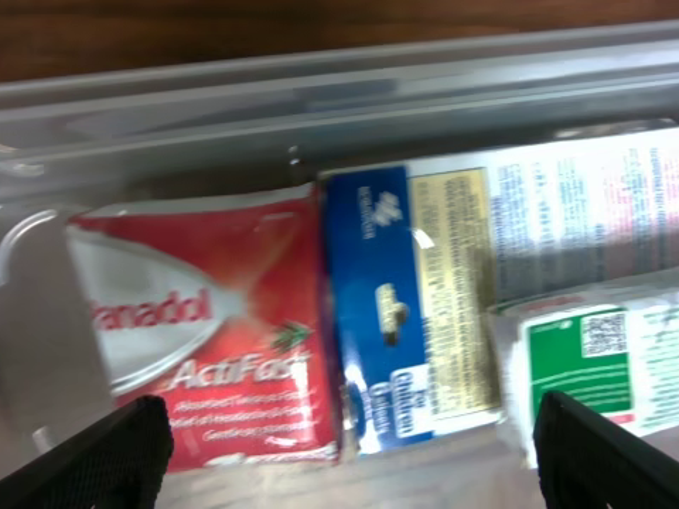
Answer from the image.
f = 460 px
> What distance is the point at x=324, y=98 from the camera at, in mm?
172 mm
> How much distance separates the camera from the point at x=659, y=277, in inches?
6 in
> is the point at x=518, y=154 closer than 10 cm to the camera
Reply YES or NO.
NO
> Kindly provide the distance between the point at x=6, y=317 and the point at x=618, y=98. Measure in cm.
26 cm
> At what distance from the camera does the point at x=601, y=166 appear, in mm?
161 mm
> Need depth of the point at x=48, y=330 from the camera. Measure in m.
0.16 m
